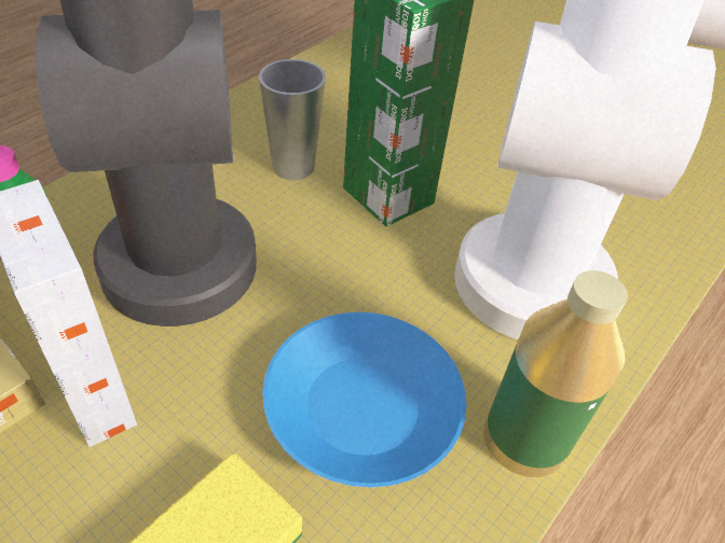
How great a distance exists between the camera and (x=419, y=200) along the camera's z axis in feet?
2.198

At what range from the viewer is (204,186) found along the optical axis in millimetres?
512

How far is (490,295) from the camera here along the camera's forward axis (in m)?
0.563

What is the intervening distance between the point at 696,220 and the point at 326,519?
0.497 m

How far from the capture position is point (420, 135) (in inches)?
23.69

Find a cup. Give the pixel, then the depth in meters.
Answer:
(292,114), 0.634 meters

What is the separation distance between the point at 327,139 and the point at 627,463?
833mm

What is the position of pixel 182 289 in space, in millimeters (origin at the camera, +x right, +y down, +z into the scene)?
(-150, 15, 543)

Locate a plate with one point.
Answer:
(364, 399)

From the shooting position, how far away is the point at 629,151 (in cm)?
44.0

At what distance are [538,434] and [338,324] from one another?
0.183 meters

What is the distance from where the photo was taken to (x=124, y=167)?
0.469 m

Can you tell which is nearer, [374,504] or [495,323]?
[374,504]

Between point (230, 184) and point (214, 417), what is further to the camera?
point (230, 184)

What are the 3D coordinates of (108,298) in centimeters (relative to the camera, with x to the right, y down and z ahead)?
(-22.1, 2.4, 56.3)

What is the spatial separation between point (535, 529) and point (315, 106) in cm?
41.8

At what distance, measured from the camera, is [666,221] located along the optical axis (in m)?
0.697

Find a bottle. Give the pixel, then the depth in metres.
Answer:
(558, 377), 0.404 metres

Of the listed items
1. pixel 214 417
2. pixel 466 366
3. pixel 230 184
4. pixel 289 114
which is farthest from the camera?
pixel 230 184

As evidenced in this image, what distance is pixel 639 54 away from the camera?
0.422 m
